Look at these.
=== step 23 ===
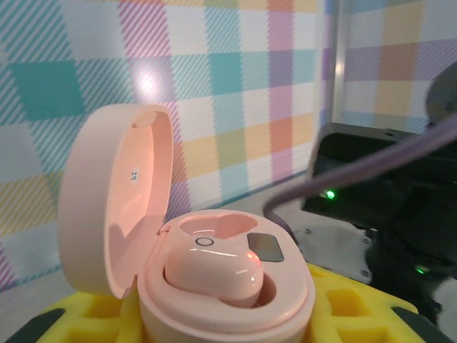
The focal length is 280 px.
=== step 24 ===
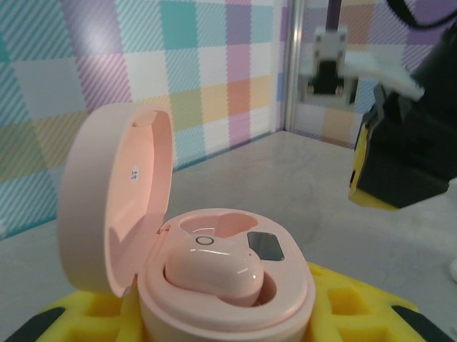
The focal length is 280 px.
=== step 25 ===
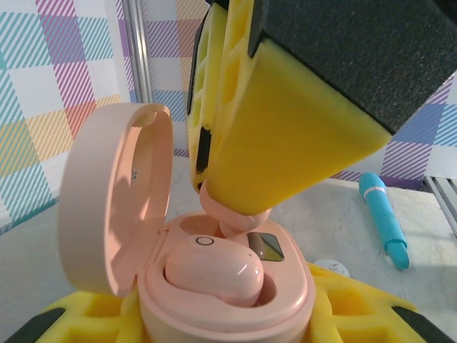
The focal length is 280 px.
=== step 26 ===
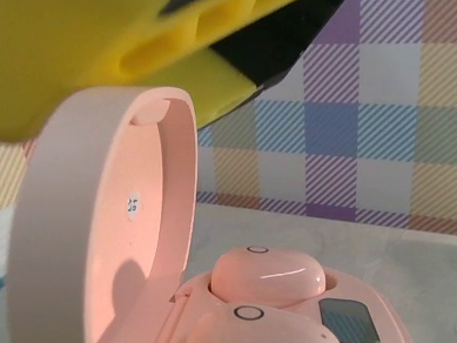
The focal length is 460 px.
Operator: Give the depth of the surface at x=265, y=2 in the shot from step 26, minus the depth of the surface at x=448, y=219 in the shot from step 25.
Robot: -16.1 inches.
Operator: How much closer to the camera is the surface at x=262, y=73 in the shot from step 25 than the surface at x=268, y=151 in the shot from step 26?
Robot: 29.6 inches.
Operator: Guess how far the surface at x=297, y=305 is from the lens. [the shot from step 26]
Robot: 3.0 inches.
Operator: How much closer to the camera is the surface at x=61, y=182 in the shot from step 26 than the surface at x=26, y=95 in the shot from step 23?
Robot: 15.2 inches.
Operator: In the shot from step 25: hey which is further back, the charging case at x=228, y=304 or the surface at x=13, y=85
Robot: The surface at x=13, y=85.
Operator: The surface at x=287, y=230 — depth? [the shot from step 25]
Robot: 18.5 inches.
